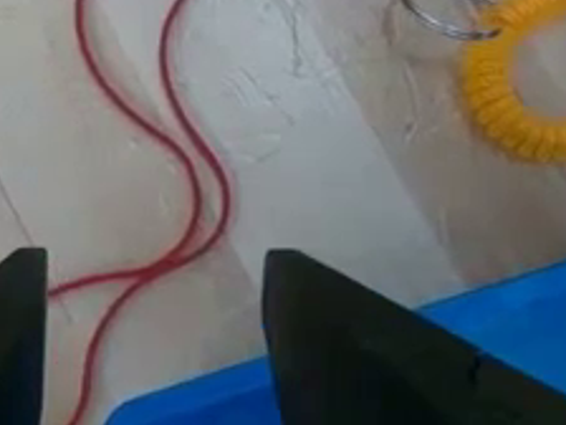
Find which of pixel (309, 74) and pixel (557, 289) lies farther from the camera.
Pixel (309, 74).
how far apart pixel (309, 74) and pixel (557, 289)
8.1 cm.
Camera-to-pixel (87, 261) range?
20.2 cm.
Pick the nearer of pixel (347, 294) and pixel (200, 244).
Pixel (347, 294).
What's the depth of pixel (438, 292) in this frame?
21.5 cm.
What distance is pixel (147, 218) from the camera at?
20.5 cm.
